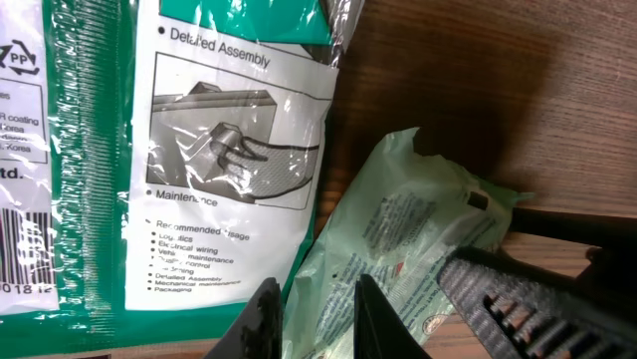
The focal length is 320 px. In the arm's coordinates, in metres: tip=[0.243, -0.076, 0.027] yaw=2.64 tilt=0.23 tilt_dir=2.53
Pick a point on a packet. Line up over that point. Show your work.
Packet: pixel (419, 208)
Where the gripper would land: (300, 241)
Offset right in the image ~ 0.039 m
Offset up in the image ~ 0.014 m
Image right, in the arm's axes = (cos(yaw), sin(yaw)) = (cos(2.64), sin(2.64)) = (-0.877, 0.481)
Image up, in the arm's axes = (-sin(yaw), cos(yaw)) = (-0.481, -0.877)
Move = offset right * image right + offset up * image up = 0.039 * (-0.877, 0.481) + 0.014 * (-0.481, -0.877) = (-0.041, 0.006) m
Target = tip + move = (0.243, -0.076) + (-0.041, 0.006) = (0.202, -0.070) m
Length of the move = sqrt((-0.041)**2 + 0.006**2) = 0.041 m
Lined up before the move (within 0.02 m)? 0.041 >= 0.02, so no
